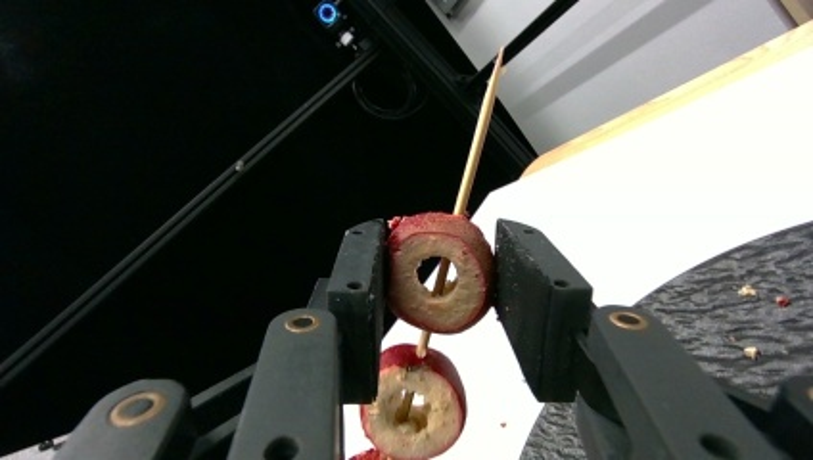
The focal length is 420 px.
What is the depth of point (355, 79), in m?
1.43
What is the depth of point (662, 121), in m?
0.35
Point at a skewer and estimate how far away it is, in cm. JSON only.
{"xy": [405, 411], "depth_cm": 11.0}
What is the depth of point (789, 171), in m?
0.21
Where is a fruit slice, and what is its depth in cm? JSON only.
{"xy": [430, 234], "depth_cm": 8.5}
